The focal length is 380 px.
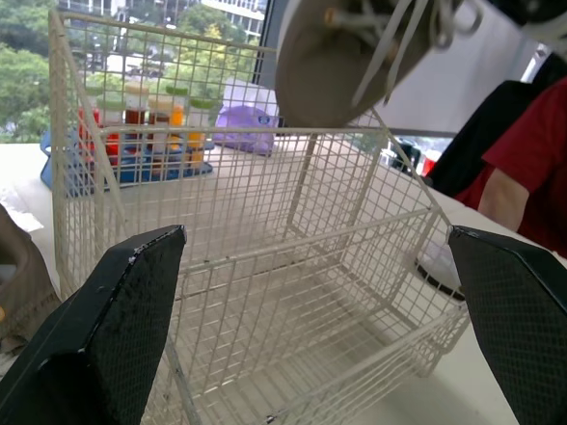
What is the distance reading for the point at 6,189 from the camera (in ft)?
1.293

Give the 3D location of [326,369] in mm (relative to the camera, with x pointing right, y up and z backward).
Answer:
(34, -124, -301)

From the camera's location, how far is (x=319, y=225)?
442 mm

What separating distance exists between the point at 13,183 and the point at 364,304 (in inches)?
15.50

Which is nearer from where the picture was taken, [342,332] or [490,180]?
[342,332]

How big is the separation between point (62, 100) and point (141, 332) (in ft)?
0.694

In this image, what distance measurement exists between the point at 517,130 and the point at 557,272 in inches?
37.23

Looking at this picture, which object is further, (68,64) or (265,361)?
(265,361)

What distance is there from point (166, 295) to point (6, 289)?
0.167m

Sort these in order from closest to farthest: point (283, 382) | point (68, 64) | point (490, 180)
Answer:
point (68, 64) → point (283, 382) → point (490, 180)

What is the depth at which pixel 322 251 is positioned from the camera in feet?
1.336

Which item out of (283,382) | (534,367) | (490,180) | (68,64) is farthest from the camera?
(490,180)

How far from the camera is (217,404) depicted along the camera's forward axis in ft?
0.835

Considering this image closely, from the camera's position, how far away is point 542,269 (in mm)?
69

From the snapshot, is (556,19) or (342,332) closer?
(556,19)

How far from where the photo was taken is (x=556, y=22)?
20.6 centimetres

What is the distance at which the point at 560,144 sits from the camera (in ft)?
2.672

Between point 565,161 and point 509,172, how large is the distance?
13.4cm

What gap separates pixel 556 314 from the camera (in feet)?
0.205

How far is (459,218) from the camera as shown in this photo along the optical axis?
67.2cm

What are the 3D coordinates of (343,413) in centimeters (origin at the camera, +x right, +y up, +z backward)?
(4.0, -13.3, -25.1)

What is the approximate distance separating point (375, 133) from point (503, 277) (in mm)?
237

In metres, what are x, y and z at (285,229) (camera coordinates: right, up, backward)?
(0.003, -0.020, -0.448)
